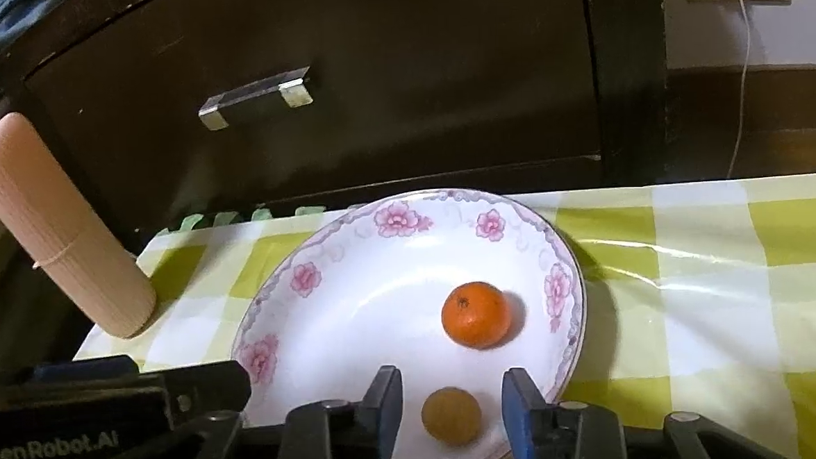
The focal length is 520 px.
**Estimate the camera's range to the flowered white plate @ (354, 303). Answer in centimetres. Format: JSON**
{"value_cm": 29.6}

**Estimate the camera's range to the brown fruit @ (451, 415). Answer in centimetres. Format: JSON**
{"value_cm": 21.3}

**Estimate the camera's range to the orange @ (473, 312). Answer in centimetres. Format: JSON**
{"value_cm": 23.9}

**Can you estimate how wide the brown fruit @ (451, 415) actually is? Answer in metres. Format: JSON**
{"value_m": 0.026}

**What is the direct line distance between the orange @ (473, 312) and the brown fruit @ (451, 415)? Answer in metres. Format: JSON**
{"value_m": 0.050}

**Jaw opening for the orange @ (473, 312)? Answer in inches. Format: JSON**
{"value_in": 1.3}

